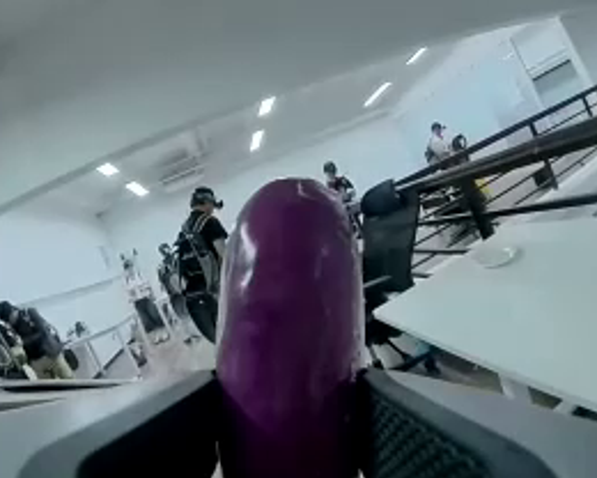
distance camera to the eggplant @ <292, 384>: 0.10 m
depth to point <499, 242>: 1.03 m
sensor-to-point <318, 212> distance: 0.11 m
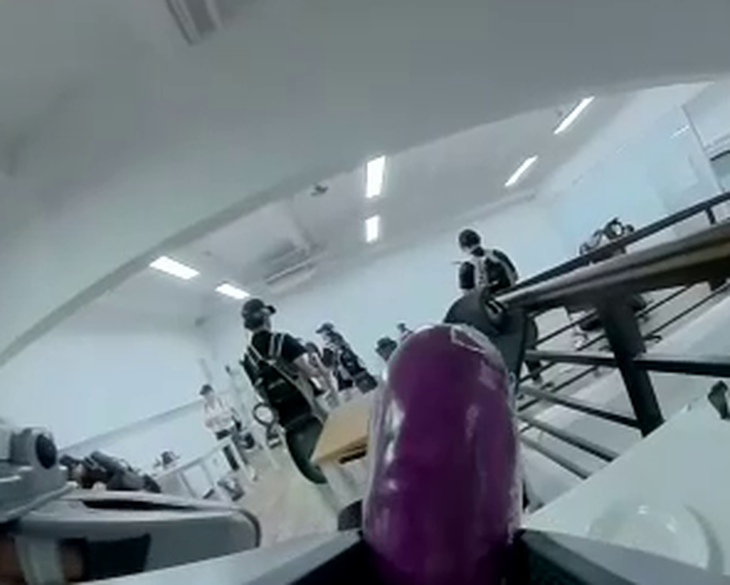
distance camera to the plate @ <652, 536>: 0.24 m
depth to point <297, 104>: 2.34 m
sensor-to-point <390, 519> distance: 0.09 m
